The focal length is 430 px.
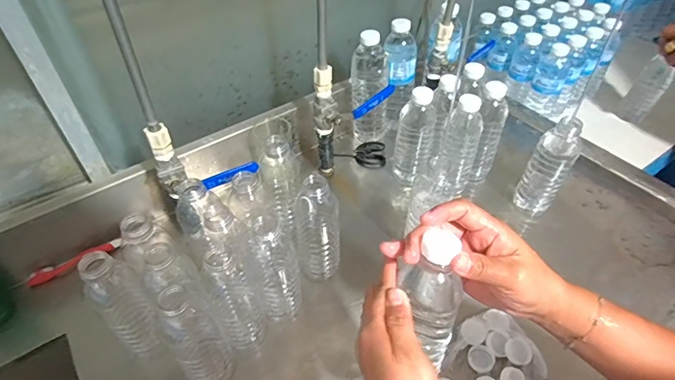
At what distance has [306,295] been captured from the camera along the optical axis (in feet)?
1.977

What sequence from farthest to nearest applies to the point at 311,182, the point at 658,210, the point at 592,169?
the point at 592,169 → the point at 658,210 → the point at 311,182

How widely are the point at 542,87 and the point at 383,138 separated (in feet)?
1.088

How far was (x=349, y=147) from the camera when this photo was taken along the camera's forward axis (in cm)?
82.6

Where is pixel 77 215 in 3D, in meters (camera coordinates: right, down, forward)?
(-0.371, 0.037, 0.610)

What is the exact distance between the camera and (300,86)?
82.4cm

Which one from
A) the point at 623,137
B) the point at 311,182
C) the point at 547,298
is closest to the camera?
the point at 547,298

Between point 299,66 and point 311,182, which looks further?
point 299,66

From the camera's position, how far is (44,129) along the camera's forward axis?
0.630m

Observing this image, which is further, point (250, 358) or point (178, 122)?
point (178, 122)

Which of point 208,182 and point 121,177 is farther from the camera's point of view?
point 121,177

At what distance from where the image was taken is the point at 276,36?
2.441 feet

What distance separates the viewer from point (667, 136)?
0.972 m

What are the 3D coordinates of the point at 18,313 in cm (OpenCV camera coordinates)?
(-45.5, 17.7, 60.9)

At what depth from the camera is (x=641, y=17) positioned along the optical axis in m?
1.103

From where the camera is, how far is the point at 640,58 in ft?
3.767

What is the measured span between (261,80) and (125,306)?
1.460 ft

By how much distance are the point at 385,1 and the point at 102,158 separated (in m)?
0.615

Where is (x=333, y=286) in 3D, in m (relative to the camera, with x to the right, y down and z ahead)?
(-0.005, 0.138, 0.611)

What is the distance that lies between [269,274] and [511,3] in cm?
81.1

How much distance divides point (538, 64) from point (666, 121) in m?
0.353

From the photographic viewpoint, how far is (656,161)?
34.64 inches

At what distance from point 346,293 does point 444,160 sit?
10.53 inches
